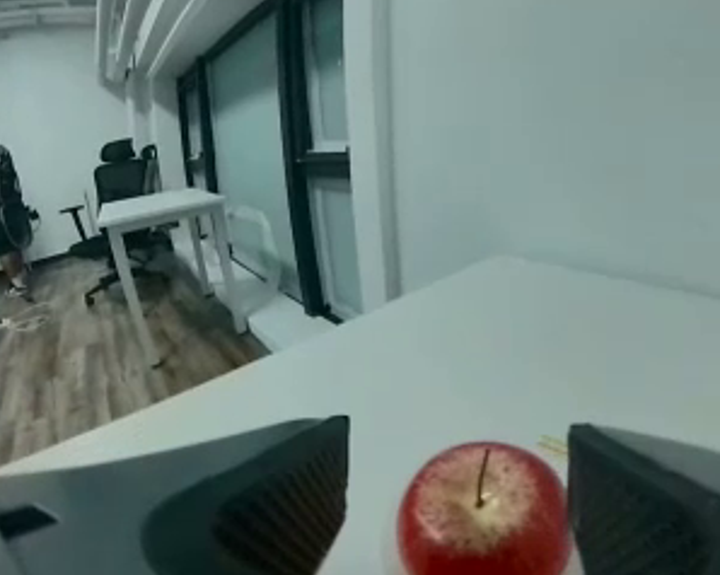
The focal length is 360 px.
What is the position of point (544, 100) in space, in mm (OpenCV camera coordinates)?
(288, -304, 485)

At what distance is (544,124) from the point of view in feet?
1.640

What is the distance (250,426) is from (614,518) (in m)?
0.303

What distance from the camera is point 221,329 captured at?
7.643 feet

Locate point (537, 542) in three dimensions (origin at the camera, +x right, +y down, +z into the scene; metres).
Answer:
(0.066, 0.109, 0.125)

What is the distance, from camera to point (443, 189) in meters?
0.731

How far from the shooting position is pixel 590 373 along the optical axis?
300 mm

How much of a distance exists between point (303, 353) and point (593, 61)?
567 mm

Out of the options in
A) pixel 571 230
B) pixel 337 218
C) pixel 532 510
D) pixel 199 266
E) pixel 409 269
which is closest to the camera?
pixel 532 510

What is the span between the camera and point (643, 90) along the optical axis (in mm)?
355

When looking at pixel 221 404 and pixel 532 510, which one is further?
pixel 221 404

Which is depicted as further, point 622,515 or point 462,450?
point 462,450

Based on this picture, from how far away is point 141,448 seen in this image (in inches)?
11.88

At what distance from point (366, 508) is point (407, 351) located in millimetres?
184

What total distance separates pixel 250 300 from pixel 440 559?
8.244 feet

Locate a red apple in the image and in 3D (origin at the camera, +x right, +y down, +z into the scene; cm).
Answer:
[482, 525], at (4.5, 10.0, 13.3)

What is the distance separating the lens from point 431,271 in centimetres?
84.1

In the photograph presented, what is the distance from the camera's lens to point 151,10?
208.8cm
